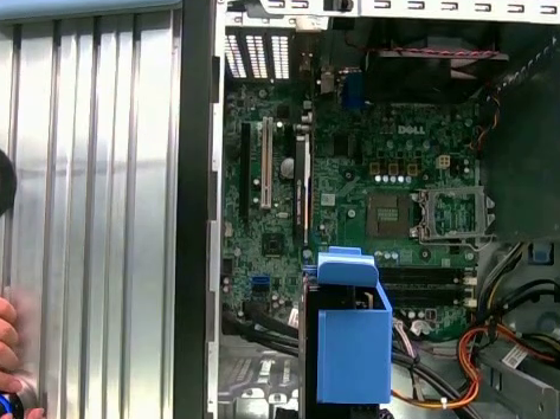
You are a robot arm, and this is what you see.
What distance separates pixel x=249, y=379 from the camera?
347 mm.
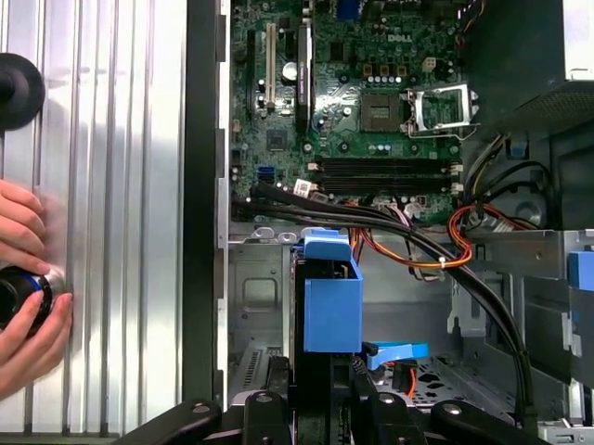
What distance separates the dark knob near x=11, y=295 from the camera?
347 mm.
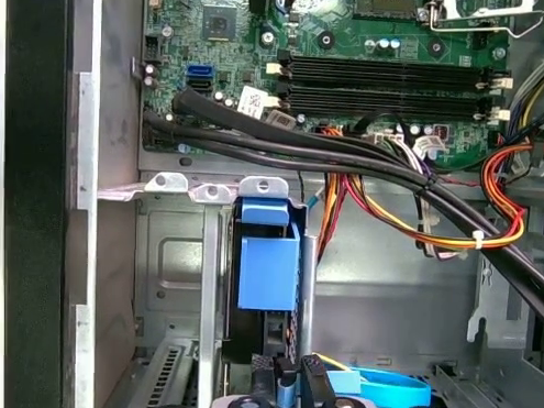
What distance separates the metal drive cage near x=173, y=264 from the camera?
308 mm.
